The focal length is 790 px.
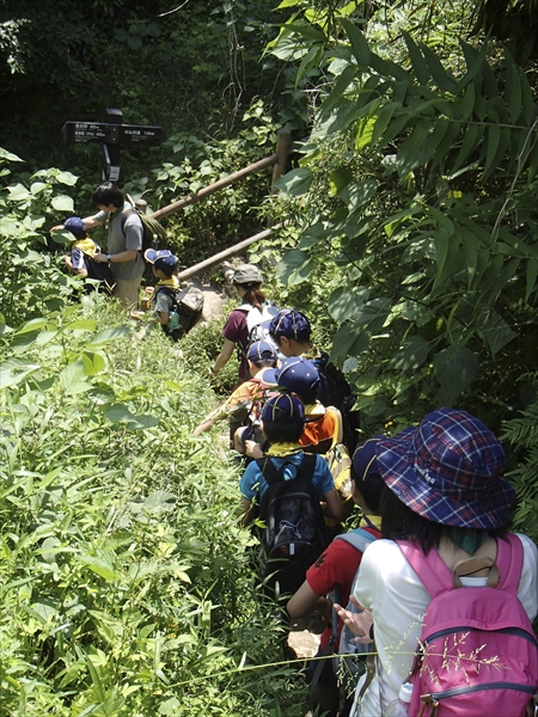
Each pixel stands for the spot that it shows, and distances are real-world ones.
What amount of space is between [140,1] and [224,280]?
498 cm

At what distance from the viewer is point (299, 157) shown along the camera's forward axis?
9359mm

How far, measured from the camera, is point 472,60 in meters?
2.87

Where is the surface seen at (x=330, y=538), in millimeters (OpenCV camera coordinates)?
(292, 853, 3770)

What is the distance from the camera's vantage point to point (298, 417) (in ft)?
11.5

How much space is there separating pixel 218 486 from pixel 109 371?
80 cm

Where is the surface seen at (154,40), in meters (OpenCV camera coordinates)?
(-1.60, -4.46, 11.12)

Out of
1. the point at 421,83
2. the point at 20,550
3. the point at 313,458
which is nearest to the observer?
the point at 20,550

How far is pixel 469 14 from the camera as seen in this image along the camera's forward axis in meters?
4.87

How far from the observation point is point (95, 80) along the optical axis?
1073cm

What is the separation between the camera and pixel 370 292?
3.88m

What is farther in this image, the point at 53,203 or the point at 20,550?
the point at 53,203

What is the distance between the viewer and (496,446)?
2.15 meters

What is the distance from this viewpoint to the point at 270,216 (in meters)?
8.79

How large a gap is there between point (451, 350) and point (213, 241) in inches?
254

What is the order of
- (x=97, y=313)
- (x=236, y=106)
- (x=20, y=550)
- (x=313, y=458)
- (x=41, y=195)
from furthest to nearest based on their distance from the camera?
1. (x=236, y=106)
2. (x=97, y=313)
3. (x=41, y=195)
4. (x=313, y=458)
5. (x=20, y=550)

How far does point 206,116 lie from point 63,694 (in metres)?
9.38

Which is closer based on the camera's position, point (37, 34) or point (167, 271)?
point (167, 271)

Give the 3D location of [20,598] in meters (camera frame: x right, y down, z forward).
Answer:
(-0.67, 0.65, 2.16)

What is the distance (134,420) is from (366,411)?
169 cm

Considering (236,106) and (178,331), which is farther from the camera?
(236,106)

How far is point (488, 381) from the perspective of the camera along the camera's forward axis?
12.9 feet

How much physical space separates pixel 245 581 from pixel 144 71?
31.2 feet
